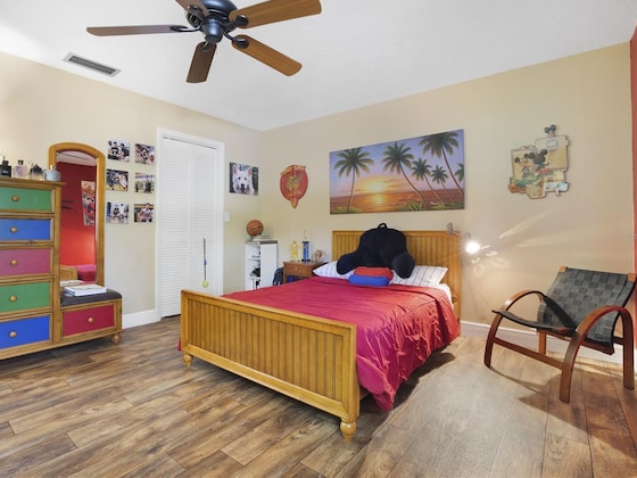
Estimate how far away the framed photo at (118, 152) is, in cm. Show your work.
Endpoints: (107, 151), (130, 151)
Actual span: about 25.7 cm
Span in the image = 130 - 107 = 23 px
Focal length: about 340 px
Distance from the camera = focal length * actual span / span in the image = 340 * 25.7 / 23 = 379.9 cm
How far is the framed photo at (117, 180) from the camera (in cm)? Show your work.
Endpoints: (106, 180), (128, 180)
Actual span: about 25.5 cm
Span in the image = 128 - 106 = 22 px
Distance from the camera = focal length * actual span / span in the image = 340 * 25.5 / 22 = 394.1 cm
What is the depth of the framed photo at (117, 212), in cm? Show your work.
Endpoints: (106, 212), (129, 212)
Actual span: about 25.9 cm
Span in the image = 129 - 106 = 23 px
Distance from the camera = focal length * actual span / span in the image = 340 * 25.9 / 23 = 382.9 cm
